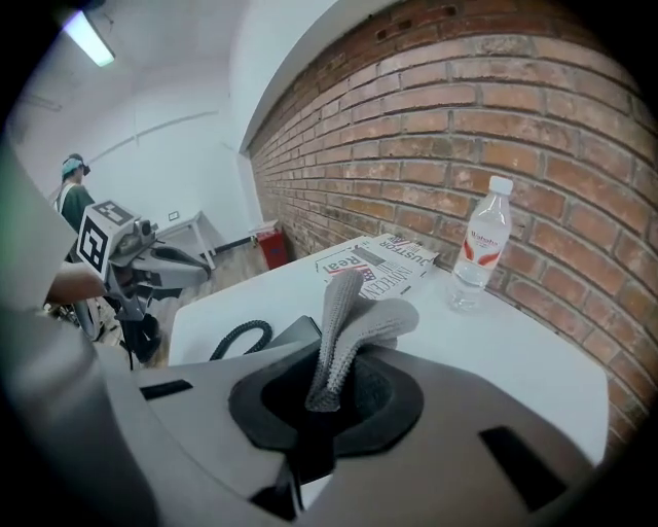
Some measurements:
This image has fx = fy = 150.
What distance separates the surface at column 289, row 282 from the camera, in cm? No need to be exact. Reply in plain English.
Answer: Measured from the camera, the surface at column 289, row 282 is 35 centimeters away.
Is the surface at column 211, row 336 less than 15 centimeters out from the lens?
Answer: no
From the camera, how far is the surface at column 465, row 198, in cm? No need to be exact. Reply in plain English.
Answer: The distance between the lens and the surface at column 465, row 198 is 24 centimeters.
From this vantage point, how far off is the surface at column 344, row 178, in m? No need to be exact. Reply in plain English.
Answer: The estimated depth of the surface at column 344, row 178 from the camera is 0.53 meters.
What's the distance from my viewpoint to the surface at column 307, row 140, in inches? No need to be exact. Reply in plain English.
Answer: The distance from the camera to the surface at column 307, row 140 is 24 inches.
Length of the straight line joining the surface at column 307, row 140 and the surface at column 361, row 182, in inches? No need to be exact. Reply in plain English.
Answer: The surface at column 361, row 182 lies at a distance from the surface at column 307, row 140 of about 16 inches.
